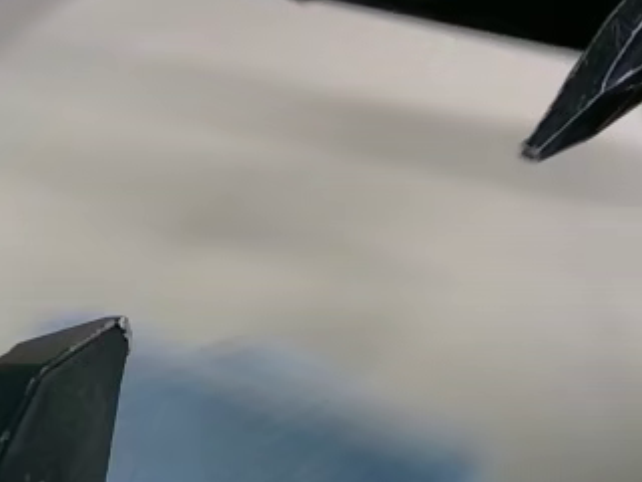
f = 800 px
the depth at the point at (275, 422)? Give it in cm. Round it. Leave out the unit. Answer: 25
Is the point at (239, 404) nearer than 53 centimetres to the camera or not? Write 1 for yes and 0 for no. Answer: 1
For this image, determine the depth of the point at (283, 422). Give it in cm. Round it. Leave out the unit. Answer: 25
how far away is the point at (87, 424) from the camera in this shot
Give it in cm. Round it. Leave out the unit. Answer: 9
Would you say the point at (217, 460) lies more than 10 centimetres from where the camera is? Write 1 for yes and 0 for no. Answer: 1
